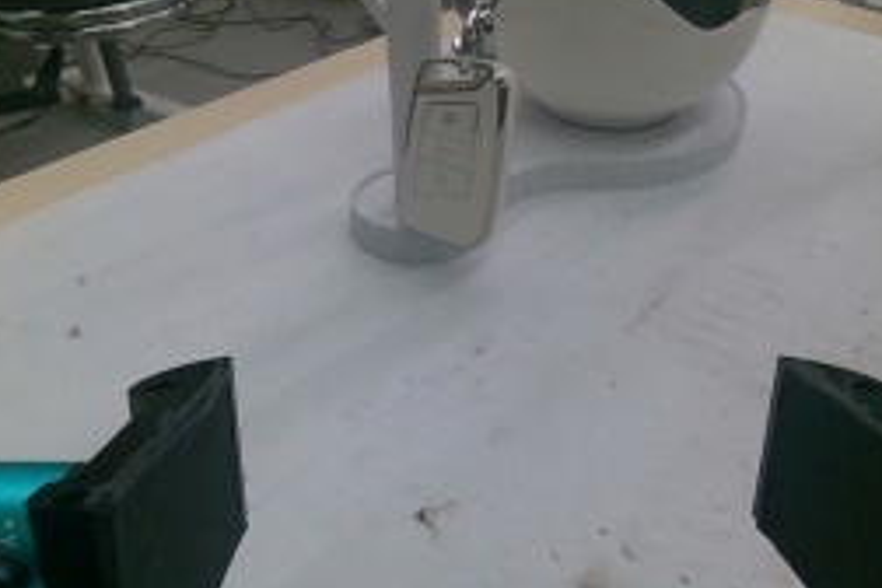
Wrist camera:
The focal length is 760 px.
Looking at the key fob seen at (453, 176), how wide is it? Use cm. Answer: 3.7 cm
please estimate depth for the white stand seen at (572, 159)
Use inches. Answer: 13.6 in
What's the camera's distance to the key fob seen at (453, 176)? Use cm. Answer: 27.8 cm
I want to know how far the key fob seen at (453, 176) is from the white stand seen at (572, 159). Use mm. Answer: 92 mm
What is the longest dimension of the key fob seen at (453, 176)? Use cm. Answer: 6.5 cm
